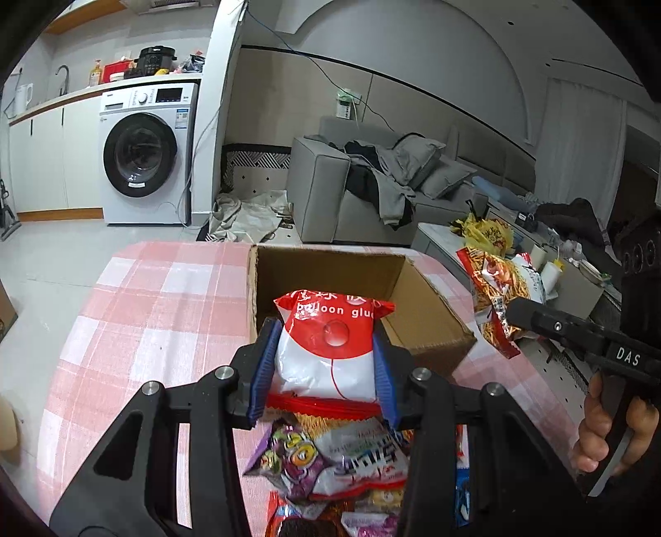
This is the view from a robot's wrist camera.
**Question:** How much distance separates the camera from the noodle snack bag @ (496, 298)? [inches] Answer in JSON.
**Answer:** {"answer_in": 6.7}

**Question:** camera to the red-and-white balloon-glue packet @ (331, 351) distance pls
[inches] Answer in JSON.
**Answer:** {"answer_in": 4.0}

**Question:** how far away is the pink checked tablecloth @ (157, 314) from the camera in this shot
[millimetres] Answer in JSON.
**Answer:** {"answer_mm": 339}

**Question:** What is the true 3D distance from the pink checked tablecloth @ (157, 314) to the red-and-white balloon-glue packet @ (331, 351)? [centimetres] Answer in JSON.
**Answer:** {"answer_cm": 36.2}

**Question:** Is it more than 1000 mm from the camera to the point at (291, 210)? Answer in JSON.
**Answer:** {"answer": true}

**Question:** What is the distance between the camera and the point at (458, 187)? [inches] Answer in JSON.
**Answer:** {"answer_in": 100.0}

